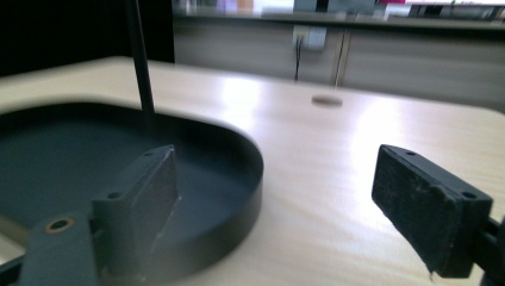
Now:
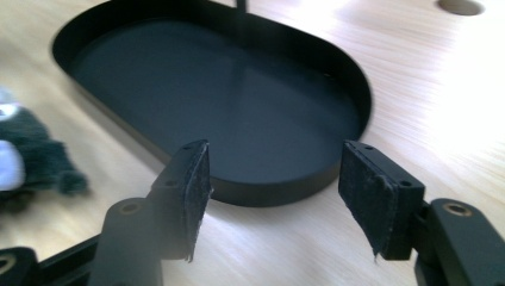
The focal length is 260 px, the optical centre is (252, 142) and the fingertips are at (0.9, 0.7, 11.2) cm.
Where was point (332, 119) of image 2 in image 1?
[235, 187]
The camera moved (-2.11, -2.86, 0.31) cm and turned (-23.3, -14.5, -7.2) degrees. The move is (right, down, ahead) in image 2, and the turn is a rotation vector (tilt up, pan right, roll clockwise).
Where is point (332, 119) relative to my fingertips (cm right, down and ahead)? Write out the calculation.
Match in image 1: (235, 187)
Lens distortion: small
Without the rotation = (235, 187) rotated by (23.3, 14.5, 7.2) degrees = (304, 81)
Parallax in y = 81 − 119 = -38 px
Pixels from centre = 81 − 142 = -61 px
Depth = (focal length × move down − pixels from centre × move ahead) / parallax = (260 × (-2.86) − (-61) × 0.31) / (-38) = (-743.6 − (-18.91)) / (-38) = -724.69 / (-38) = 19.1 cm
Right of the camera = (x − centre x) × depth / focal length = (332 − 252) × 19.1 / 260 = 5.9 cm
Down from the camera = (y − centre y) × depth / focal length = (119 − 142) × 19.1 / 260 = -1.7 cm
Offset = (right, down, depth) − fingertips = (5.9, -1.7, 19.1) − (0.9, 0.7, 11.2) = (5.0, -2.4, 7.9) cm
Would the fingertips close on that exact spot? no
